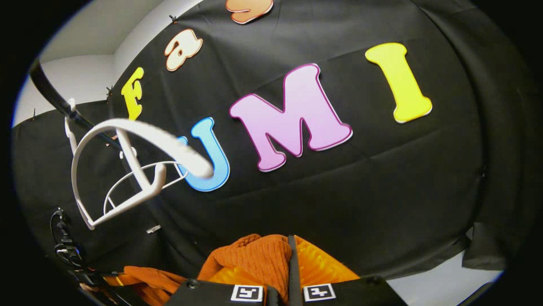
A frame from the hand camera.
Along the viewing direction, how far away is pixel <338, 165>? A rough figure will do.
Approx. 52 cm.

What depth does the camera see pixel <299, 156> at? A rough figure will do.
Approx. 56 cm.

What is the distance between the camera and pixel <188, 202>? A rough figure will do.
Approx. 78 cm.

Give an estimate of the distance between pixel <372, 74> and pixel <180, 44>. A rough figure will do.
Approx. 84 cm.

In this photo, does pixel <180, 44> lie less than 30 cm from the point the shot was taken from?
No.

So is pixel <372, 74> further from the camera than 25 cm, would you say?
Yes.

